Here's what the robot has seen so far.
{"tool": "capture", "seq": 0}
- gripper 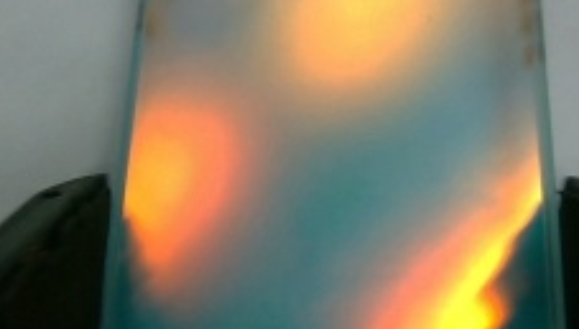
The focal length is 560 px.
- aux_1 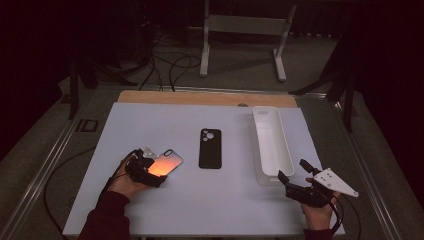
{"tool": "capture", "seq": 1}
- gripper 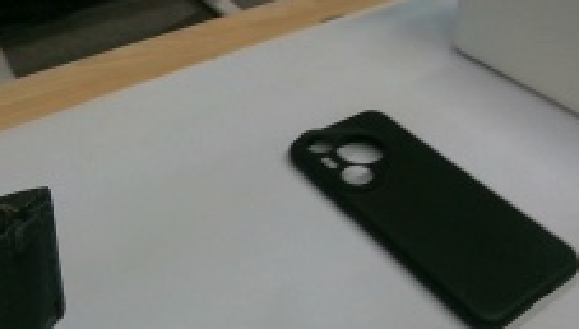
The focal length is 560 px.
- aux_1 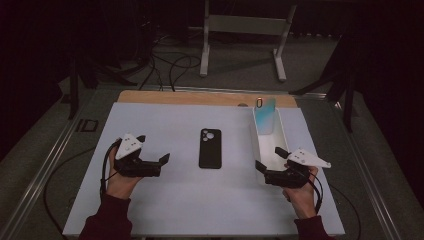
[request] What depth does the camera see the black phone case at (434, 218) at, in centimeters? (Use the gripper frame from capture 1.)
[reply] The estimated depth of the black phone case at (434, 218) from the camera is 29.9 cm.
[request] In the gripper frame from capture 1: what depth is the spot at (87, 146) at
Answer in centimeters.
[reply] The estimated depth of the spot at (87, 146) from the camera is 35.4 cm.
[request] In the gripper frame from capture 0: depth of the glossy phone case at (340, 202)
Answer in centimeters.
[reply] The distance between the lens and the glossy phone case at (340, 202) is 8.5 cm.
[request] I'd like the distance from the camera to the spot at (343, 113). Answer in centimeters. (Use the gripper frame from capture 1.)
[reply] Looking through the camera, the spot at (343, 113) is about 38.8 cm away.
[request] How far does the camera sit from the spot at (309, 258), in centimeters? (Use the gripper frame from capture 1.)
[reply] The distance from the camera to the spot at (309, 258) comes out to 28.7 cm.
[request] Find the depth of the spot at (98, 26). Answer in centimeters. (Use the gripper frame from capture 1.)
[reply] Judging by eye, the spot at (98, 26) is 184.0 cm from the camera.
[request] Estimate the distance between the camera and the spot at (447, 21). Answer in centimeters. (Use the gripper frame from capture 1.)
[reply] Measured from the camera, the spot at (447, 21) is 50.1 cm away.
